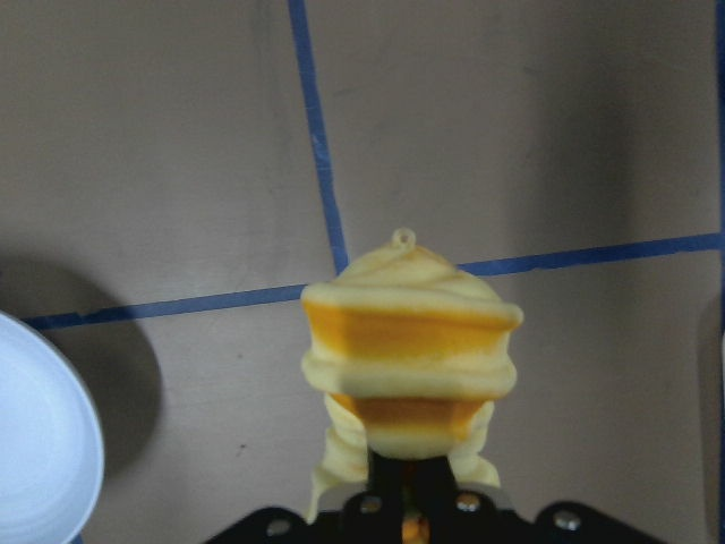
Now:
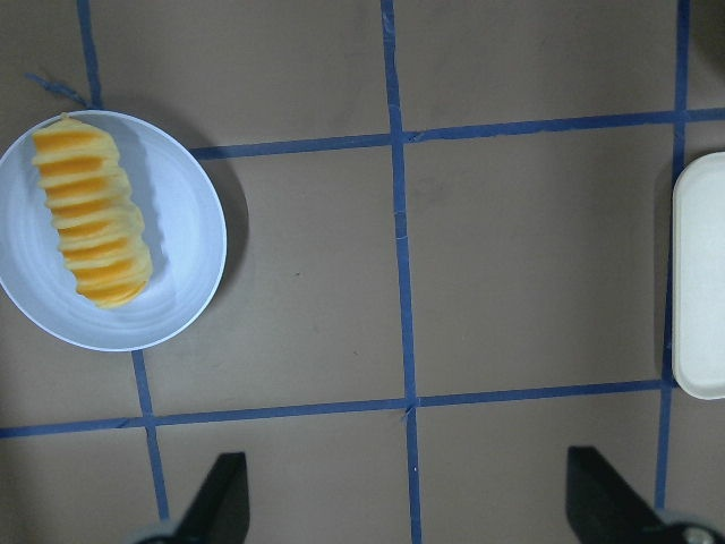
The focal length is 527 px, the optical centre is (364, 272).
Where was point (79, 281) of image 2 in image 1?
out of view
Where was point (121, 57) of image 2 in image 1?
[5, 209]
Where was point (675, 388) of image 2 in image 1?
out of view
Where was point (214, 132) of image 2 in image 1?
[122, 289]
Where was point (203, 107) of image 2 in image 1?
[105, 261]
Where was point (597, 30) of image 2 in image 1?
[605, 134]
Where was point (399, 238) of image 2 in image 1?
hidden
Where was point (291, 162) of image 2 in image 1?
[217, 321]
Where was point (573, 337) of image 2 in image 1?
hidden
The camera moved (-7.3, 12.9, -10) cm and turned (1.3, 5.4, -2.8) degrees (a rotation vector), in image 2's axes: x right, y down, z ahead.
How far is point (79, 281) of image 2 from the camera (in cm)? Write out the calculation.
In image 1: out of view, so can't triangulate
Depth by eye ≈ 42.7 cm
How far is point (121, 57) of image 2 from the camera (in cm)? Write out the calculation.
In image 1: (5, 209)
Lens distortion: small
With the camera's turn undone = (5, 209) rotated by (-1.3, -5.4, 2.8) degrees = (-68, 197)
Parallax in x = -68 - 121 = -189 px
Pixels from centre = -68 - 364 = -432 px
Depth = (focal length × move right - pixels from centre × move ahead) / parallax = (527 × (-7.3) - (-432) × (-10)) / (-189) = (-3847.1 - 4320) / (-189) = -8167.1 / (-189) = 43.2 cm
